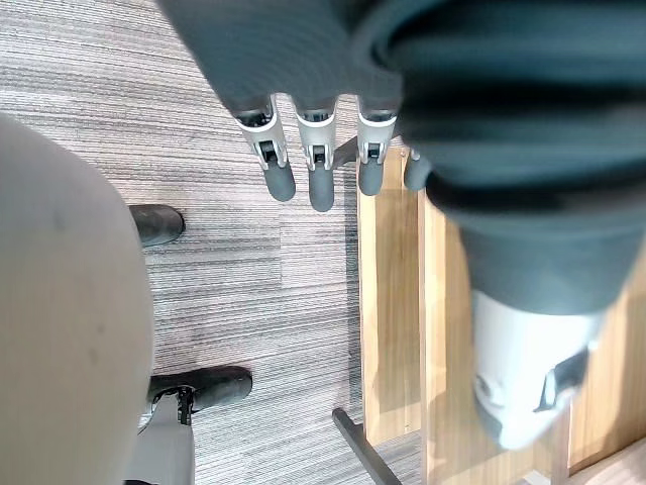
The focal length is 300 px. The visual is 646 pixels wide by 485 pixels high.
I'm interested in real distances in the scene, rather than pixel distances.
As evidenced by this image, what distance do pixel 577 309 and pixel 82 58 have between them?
62.9 cm

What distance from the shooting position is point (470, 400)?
39.2 cm

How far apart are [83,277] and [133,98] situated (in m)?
0.452

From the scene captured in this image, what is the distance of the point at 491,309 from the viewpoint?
0.069 m

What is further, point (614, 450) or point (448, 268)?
point (448, 268)

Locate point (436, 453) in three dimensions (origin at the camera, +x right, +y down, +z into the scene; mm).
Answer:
(134, 257, 387)

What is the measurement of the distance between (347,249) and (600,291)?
576 mm

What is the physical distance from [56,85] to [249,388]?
55.6 cm

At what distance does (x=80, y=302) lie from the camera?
13.2cm

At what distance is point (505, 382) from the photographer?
0.071 metres

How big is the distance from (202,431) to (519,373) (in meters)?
0.619

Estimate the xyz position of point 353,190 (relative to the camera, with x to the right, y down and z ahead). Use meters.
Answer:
(0.047, -0.125, 0.628)

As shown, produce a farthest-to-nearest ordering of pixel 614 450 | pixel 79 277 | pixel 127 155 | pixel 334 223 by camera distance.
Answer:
pixel 334 223 > pixel 127 155 > pixel 614 450 > pixel 79 277

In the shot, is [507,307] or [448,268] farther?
[448,268]

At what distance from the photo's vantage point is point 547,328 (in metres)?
0.061

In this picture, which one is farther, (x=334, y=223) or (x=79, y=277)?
(x=334, y=223)

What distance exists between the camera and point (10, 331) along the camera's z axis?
3.99 inches

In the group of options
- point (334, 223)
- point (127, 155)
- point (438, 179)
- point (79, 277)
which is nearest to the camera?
point (438, 179)

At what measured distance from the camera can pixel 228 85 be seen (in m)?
0.072

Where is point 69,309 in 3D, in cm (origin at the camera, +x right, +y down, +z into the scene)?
(-10.8, 2.4, 12.6)

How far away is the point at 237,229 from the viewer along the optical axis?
53.9cm

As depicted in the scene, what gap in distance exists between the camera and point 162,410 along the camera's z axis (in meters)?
0.455

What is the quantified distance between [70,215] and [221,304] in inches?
16.64
